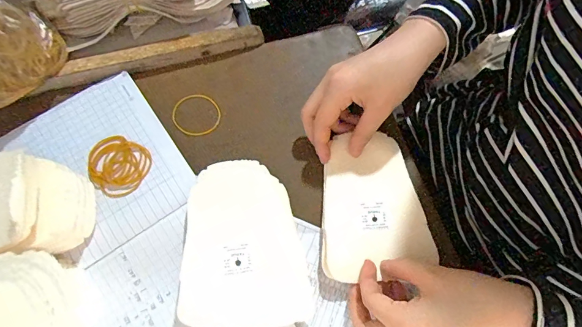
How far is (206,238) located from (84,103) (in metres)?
0.21

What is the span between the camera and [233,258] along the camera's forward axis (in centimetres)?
30.0

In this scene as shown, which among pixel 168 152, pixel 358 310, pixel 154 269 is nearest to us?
pixel 358 310

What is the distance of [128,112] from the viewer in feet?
1.23

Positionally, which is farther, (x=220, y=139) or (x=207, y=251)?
(x=220, y=139)

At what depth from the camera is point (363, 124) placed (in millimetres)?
334

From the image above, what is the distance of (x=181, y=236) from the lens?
33.1 cm

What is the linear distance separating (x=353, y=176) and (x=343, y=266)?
0.09 metres

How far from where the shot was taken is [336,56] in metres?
0.41

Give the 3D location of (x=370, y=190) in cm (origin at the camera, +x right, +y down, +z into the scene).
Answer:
(7.9, 2.7, 34.6)

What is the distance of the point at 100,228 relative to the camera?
33.1 centimetres

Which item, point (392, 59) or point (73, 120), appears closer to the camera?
point (392, 59)

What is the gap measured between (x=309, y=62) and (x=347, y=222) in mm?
192

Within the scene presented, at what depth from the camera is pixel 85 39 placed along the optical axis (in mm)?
396

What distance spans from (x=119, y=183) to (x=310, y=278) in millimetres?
207

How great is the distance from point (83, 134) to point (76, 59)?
0.285 feet

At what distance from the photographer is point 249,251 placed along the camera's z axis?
305 mm

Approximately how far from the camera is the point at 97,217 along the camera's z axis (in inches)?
13.13

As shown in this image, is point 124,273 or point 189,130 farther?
point 189,130

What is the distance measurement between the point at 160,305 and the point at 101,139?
0.18 meters

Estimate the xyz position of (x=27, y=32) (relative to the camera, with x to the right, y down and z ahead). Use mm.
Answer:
(-261, -130, 349)

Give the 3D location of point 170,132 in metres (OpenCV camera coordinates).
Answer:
(-0.127, -0.033, 0.372)

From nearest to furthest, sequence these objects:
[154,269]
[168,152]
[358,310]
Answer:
[358,310]
[154,269]
[168,152]
